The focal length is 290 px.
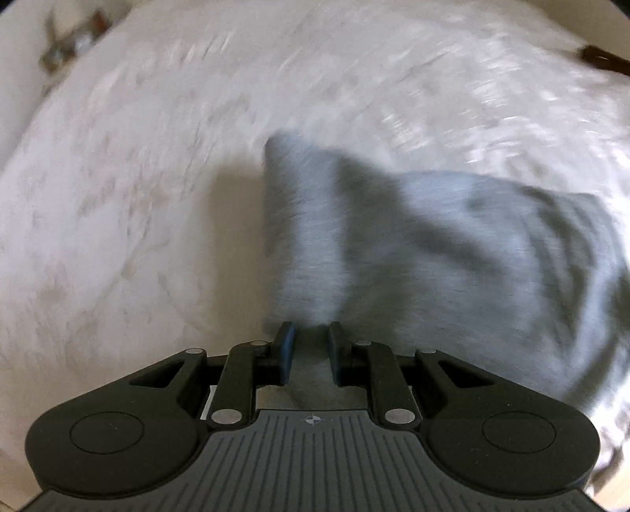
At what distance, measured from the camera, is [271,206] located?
19.8 cm

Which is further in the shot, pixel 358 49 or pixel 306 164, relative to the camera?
pixel 358 49

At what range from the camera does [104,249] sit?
20.9cm

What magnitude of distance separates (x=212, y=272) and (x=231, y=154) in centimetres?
11.7

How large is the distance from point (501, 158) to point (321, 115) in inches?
7.03

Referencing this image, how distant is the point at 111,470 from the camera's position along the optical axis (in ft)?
0.12

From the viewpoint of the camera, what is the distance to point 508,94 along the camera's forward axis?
0.906ft

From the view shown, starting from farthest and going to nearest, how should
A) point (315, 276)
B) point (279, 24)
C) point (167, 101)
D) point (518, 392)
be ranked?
point (279, 24)
point (167, 101)
point (315, 276)
point (518, 392)

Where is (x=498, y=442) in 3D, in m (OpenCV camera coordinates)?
(0.040, 0.038, 0.046)

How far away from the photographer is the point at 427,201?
18.7 centimetres

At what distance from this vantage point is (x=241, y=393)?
7.2 centimetres

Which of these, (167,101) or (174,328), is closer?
(174,328)

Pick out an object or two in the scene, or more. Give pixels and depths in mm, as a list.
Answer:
- bedspread (158, 158): 258 mm
- pants (433, 255): 169 mm

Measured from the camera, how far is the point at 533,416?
0.05m

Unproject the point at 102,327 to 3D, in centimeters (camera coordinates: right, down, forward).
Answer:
(-16.2, 4.6, 18.1)

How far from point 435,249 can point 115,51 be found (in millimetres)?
937

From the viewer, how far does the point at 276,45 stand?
1.169 feet

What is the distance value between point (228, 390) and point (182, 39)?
0.69 meters
